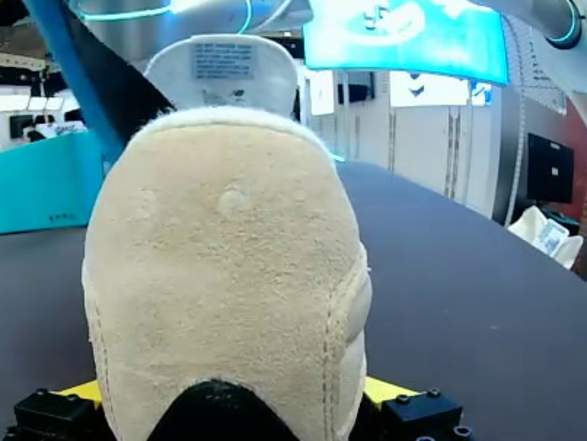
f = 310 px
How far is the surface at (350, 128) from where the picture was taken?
Around 5812 mm
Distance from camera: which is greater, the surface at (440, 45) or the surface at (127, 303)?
The surface at (440, 45)
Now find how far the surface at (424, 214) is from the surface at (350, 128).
Around 5723 mm
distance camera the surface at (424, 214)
Around 456 mm
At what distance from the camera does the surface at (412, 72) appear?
Around 1298 mm
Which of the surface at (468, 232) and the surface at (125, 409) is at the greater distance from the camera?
The surface at (468, 232)
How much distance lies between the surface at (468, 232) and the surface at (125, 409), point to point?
Around 442 mm
